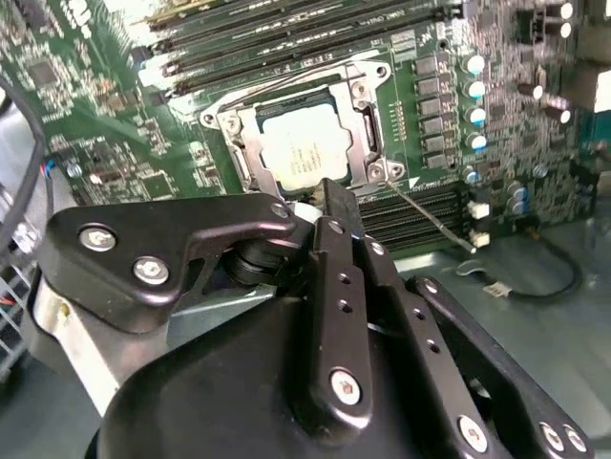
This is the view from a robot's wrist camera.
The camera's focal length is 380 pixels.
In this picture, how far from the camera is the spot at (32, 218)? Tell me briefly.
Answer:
About 252mm from the camera.
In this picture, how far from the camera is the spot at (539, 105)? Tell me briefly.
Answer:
About 200mm from the camera.
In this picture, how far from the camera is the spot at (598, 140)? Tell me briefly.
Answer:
About 204mm from the camera.
